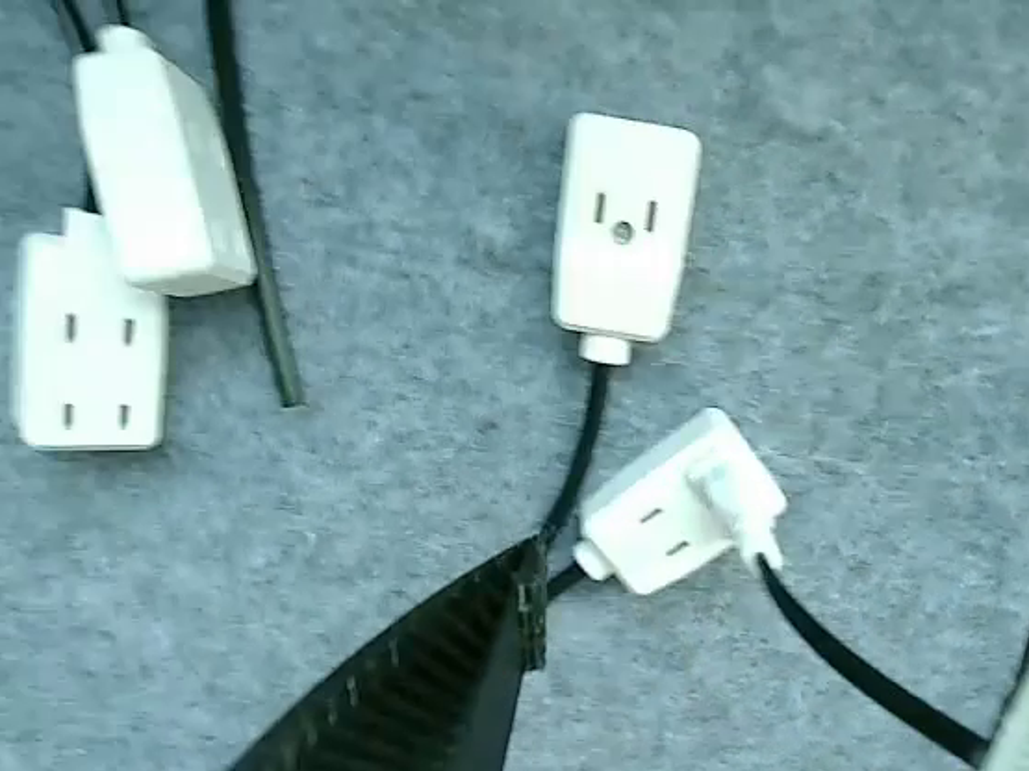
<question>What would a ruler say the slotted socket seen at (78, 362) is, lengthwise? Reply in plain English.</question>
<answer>The overall length of the slotted socket seen at (78, 362) works out to 0.054 meters.</answer>
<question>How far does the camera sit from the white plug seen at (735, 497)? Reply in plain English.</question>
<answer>The white plug seen at (735, 497) is at a depth of 0.202 meters.</answer>
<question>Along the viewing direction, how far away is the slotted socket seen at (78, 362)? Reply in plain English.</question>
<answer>From where the picture was taken, the slotted socket seen at (78, 362) is about 0.191 meters away.</answer>
